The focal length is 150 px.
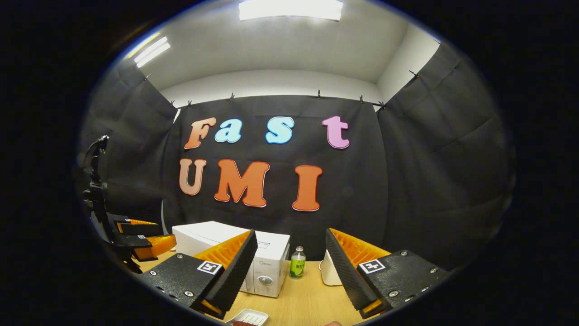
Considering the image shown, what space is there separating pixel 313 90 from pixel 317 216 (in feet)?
6.011

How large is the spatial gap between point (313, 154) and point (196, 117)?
105.1cm

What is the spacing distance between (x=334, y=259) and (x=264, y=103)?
1112 millimetres

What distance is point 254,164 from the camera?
81.7 cm

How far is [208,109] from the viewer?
1.015 m

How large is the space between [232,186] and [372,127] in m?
1.041

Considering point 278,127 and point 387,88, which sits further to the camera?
point 387,88

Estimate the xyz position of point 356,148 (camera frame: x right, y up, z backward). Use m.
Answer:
(0.409, 0.126, -0.835)

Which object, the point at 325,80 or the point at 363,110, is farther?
the point at 325,80

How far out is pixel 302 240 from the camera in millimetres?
698

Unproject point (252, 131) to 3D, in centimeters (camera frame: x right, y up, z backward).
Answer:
(-25.4, 25.6, -89.8)

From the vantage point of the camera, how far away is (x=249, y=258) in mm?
110

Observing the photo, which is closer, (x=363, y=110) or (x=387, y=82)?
(x=363, y=110)

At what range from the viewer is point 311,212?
2.430ft

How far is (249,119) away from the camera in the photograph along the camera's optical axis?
936 mm

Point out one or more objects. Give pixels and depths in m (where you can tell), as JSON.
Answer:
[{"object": "table", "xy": [312, 303]}, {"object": "white ribbed dish", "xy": [251, 317]}, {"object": "microwave oven", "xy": [267, 267], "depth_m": 0.288}, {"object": "small green bottle", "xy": [297, 262], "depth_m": 0.442}]

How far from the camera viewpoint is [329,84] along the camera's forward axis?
70.66 inches

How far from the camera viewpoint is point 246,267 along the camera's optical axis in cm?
9.4
